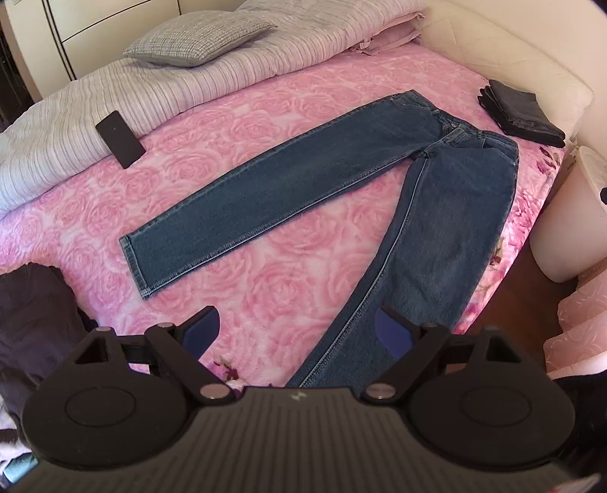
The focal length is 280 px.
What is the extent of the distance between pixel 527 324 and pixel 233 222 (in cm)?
120.5

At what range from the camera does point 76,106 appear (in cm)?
61.0

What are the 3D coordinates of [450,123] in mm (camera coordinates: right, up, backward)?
(423, 336, -634)

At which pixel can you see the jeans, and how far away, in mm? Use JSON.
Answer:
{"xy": [311, 182], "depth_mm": 552}

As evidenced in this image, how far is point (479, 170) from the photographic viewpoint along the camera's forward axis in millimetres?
537

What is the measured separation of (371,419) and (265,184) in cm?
53.1

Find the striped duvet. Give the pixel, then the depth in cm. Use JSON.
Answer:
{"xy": [113, 94], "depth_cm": 60.5}

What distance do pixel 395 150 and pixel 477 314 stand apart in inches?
15.22

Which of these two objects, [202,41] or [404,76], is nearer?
[202,41]

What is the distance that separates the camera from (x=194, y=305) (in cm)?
42.5

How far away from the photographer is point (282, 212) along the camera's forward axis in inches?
20.31

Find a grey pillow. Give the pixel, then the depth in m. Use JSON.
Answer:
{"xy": [197, 36], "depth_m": 0.603}

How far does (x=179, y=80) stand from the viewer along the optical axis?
0.622 m

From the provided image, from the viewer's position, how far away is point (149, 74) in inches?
26.05

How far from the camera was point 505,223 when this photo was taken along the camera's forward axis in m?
0.486

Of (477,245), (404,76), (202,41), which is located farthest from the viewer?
(404,76)

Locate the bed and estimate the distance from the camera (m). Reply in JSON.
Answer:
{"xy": [235, 125], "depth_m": 0.657}

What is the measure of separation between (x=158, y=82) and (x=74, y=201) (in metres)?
0.390

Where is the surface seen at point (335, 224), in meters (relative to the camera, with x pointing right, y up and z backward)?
(0.071, 0.039, -0.502)

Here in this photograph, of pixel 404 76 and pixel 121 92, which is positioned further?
pixel 404 76

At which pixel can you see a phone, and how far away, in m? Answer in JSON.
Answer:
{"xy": [120, 138], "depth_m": 0.585}

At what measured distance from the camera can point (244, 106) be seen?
69.9cm
